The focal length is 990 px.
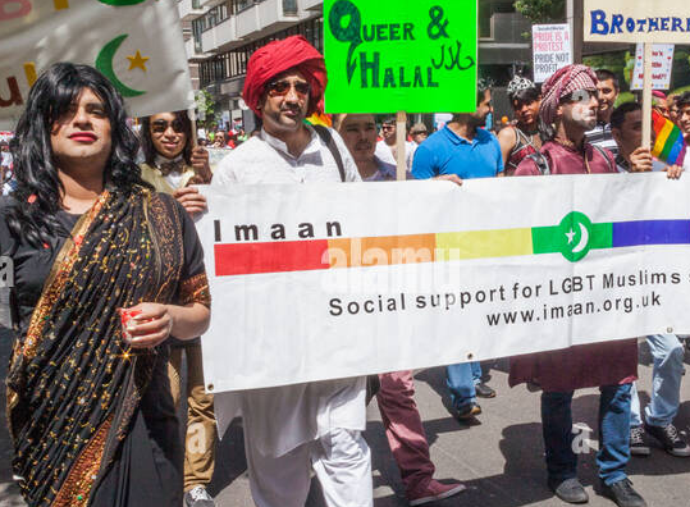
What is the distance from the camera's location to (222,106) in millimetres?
60388

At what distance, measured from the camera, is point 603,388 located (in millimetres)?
4726

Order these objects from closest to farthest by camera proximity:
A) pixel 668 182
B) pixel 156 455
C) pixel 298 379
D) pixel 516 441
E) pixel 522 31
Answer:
pixel 156 455, pixel 298 379, pixel 668 182, pixel 516 441, pixel 522 31

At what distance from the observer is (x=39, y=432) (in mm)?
2686

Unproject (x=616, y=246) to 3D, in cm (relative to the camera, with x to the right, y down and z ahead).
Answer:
(128, -3, 463)

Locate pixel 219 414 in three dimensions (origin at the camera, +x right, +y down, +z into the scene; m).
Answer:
(-0.54, 0.70, 4.30)

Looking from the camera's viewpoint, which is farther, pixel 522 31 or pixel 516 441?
pixel 522 31

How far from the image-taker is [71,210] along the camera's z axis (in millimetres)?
2818

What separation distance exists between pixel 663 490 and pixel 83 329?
3.25 meters

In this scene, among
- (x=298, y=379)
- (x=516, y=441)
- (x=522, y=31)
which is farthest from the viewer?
(x=522, y=31)

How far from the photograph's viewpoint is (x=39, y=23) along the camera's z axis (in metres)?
4.45

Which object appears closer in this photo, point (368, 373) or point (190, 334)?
point (190, 334)

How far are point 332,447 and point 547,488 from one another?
5.30 feet

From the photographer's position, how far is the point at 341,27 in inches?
193

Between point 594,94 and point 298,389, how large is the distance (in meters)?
2.06

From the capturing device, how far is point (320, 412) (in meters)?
3.88

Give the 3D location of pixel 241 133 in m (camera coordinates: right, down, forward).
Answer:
(-3.65, -4.19, 36.01)

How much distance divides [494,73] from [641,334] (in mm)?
35044

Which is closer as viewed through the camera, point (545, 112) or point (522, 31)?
point (545, 112)

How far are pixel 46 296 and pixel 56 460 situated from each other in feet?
1.45

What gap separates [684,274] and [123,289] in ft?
10.1

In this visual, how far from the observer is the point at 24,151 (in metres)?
2.81

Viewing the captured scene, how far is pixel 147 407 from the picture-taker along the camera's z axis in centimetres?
275
